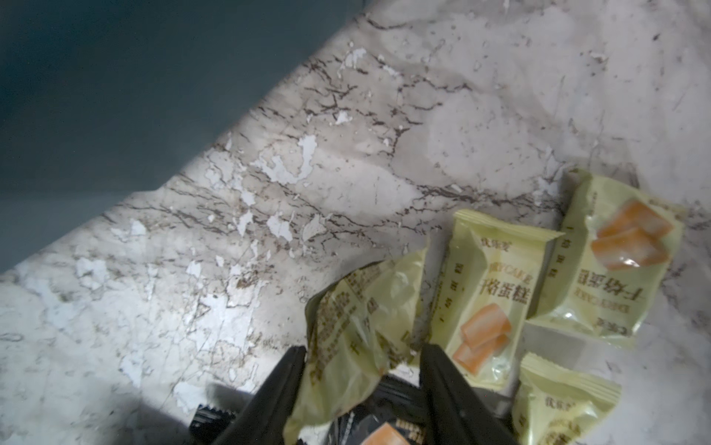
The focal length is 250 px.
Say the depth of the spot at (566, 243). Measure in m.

0.133 meters

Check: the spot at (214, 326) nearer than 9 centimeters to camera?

nope

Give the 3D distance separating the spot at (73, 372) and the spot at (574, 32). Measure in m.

0.277 meters

